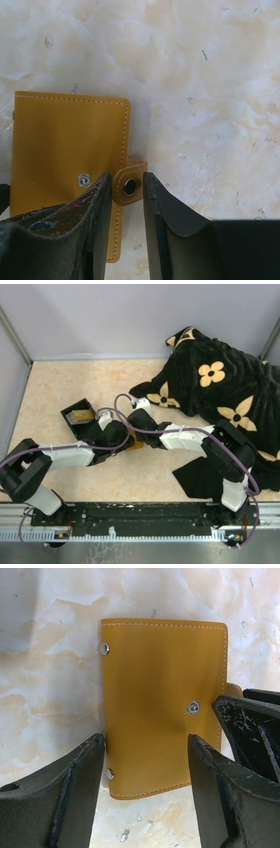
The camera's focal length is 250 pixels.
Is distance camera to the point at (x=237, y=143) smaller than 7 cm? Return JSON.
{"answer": false}
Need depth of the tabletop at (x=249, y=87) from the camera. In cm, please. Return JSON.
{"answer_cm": 17.0}
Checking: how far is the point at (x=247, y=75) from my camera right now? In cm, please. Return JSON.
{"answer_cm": 17.0}
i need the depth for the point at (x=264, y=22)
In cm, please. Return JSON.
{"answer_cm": 16.7}
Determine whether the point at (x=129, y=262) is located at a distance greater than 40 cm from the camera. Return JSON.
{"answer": false}
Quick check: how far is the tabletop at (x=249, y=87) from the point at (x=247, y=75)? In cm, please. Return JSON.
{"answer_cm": 0.9}
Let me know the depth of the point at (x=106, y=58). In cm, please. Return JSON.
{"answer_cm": 17.0}
